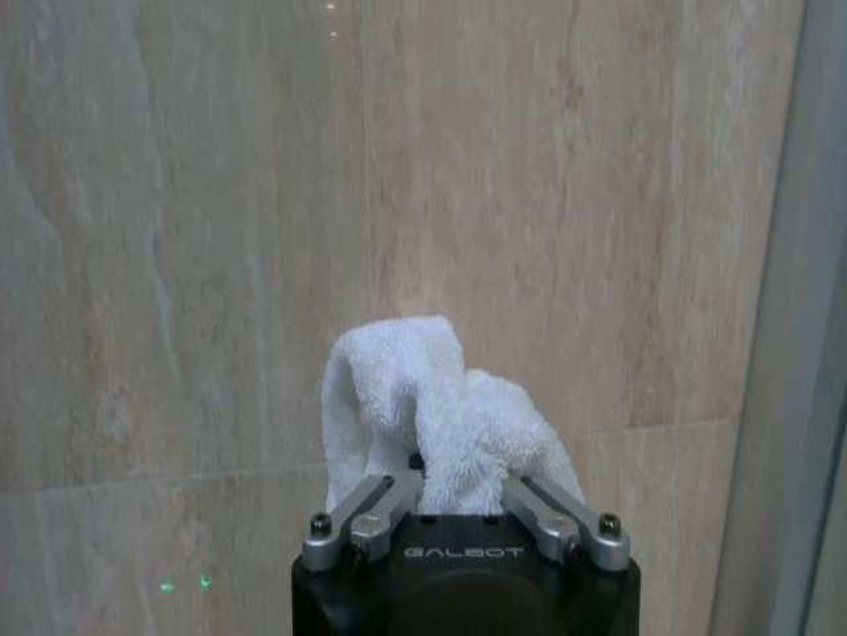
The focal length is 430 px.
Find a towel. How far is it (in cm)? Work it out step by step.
Location: (399, 394)
Endpoints: (322, 415), (540, 415)
Size in the image = 540 − 322 = 218 px
Physical size ≈ 10.2 cm
Depth = focal length × physical size / size in the image = 430 × 10.2 / 218 = 20.1 cm
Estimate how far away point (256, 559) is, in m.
0.261
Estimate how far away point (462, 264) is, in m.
0.245
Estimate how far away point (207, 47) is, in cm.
20.9
